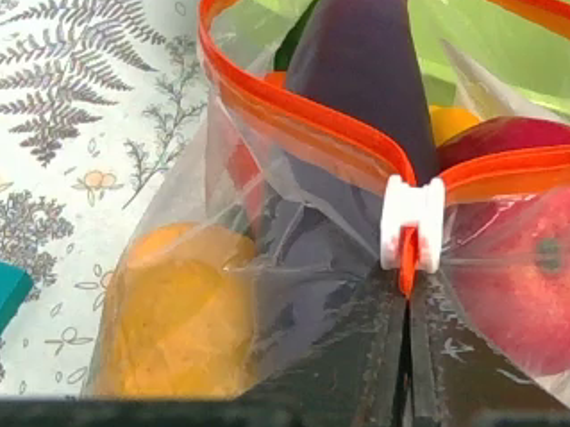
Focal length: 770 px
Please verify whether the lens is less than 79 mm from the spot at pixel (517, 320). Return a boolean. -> false
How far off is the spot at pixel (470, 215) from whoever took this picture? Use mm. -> About 147 mm.
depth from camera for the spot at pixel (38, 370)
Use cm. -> Maybe 37.5 cm.
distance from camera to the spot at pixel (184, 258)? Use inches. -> That's 7.4 in.
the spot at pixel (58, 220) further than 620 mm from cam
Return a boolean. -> false
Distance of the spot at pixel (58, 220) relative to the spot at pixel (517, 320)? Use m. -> Roughly 0.300 m.
